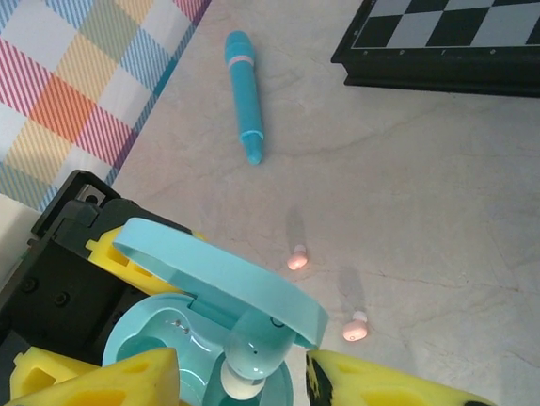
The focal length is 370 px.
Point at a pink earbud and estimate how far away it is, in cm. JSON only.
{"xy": [356, 330], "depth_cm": 31.8}
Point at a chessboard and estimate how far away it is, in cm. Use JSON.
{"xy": [472, 46], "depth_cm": 31.6}
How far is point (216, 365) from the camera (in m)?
0.103
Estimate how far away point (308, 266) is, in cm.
38.2
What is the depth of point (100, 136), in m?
0.719
